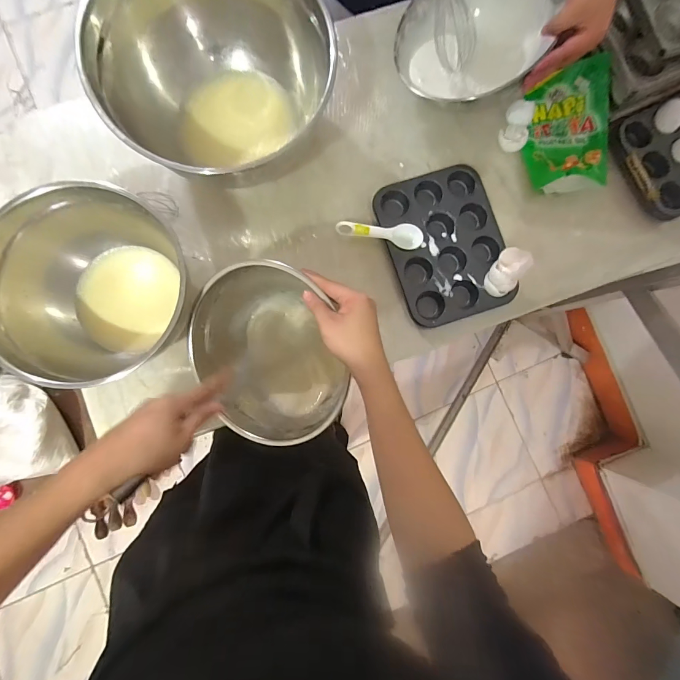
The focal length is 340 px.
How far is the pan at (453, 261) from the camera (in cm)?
57.7
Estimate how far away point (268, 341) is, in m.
0.425
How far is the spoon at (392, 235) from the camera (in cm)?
56.6
